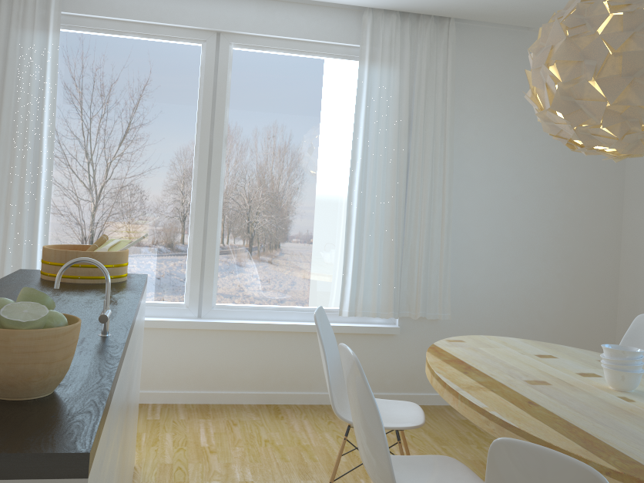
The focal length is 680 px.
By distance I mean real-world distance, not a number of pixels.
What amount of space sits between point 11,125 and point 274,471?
256 centimetres

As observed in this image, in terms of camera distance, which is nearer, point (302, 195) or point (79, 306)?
point (79, 306)

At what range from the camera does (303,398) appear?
4.68 metres

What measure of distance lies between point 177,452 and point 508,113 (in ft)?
10.4

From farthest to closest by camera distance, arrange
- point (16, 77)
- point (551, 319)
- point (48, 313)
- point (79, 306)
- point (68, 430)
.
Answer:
1. point (551, 319)
2. point (16, 77)
3. point (79, 306)
4. point (48, 313)
5. point (68, 430)

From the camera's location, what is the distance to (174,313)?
453 centimetres

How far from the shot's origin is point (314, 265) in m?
4.74

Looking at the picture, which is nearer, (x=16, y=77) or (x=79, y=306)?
(x=79, y=306)

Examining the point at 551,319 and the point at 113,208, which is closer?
the point at 113,208

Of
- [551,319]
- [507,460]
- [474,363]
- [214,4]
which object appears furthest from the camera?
[551,319]

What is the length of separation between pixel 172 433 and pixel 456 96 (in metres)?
2.90

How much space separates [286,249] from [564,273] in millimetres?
2055

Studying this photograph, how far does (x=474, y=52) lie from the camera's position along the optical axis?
189 inches

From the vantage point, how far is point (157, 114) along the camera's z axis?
444 centimetres

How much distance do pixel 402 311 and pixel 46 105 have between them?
267cm

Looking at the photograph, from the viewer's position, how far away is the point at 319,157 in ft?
15.4

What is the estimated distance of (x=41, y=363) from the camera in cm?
128

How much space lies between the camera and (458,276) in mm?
4876

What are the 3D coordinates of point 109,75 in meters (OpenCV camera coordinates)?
(-1.39, -1.08, 4.36)

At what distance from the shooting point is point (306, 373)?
15.4 ft

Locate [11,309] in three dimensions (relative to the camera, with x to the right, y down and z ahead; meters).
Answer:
(-0.58, 0.13, 1.29)

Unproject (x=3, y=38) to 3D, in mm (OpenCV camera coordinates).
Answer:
(-1952, -1239, 4064)

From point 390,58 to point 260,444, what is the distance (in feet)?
8.53
